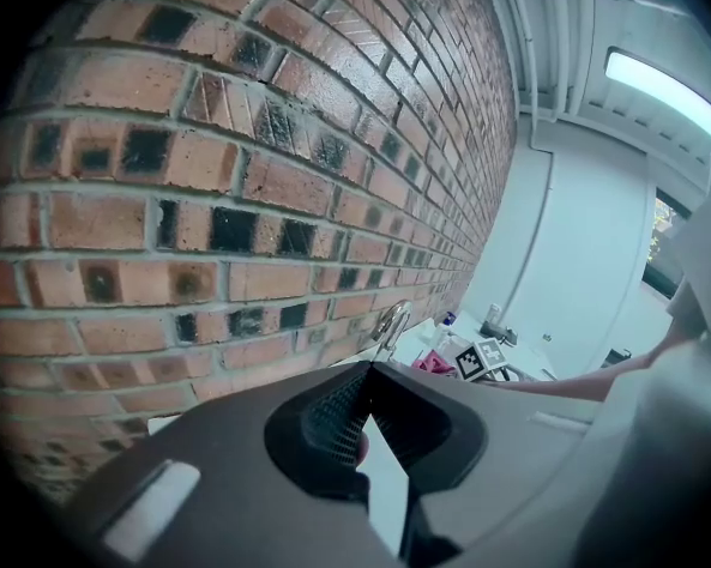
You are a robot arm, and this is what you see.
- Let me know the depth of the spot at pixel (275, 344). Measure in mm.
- Around 269 mm.
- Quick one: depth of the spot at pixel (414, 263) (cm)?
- The spot at pixel (414, 263) sits about 47.7 cm away.
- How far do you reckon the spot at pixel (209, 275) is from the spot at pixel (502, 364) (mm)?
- Estimated: 467 mm.
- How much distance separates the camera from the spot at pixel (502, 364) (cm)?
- Approximately 26.2 cm.
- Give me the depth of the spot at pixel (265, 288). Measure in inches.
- Depth: 8.6 in.
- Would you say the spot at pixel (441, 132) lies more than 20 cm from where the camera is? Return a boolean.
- True
